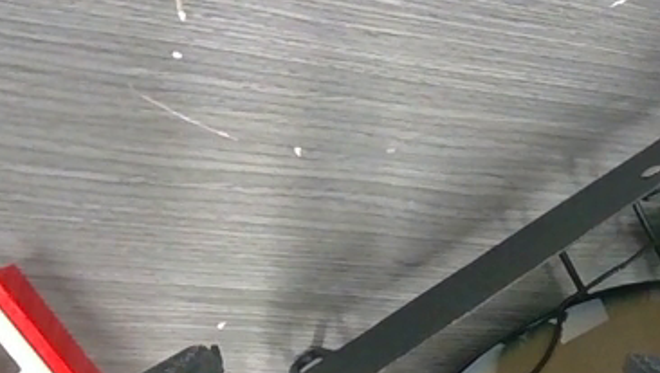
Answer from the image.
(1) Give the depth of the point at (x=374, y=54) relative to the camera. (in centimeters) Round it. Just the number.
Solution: 31
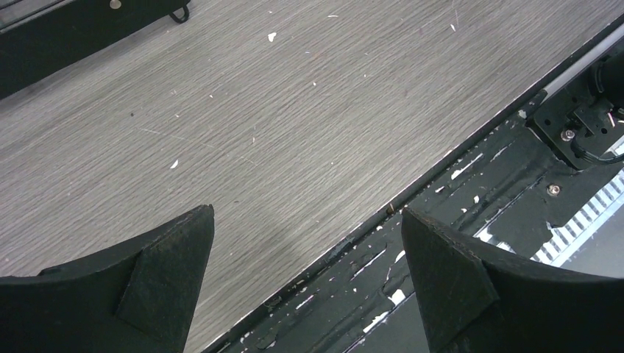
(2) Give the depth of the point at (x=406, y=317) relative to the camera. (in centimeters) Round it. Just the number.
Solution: 26
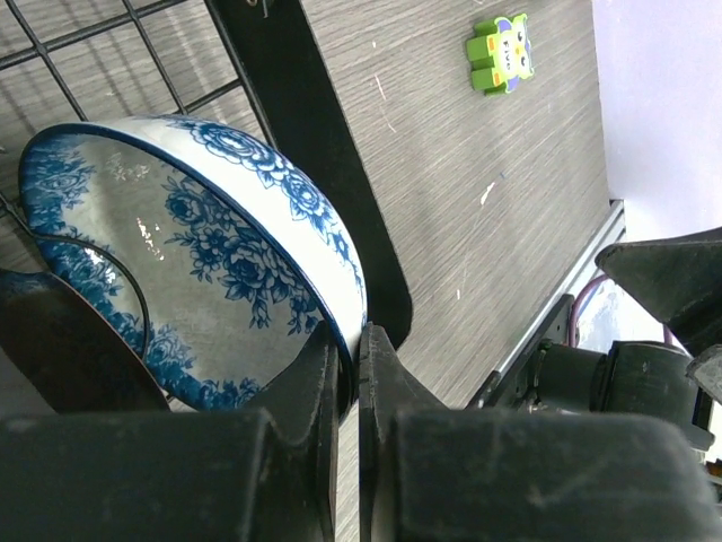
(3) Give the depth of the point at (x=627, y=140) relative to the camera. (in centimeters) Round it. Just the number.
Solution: 60
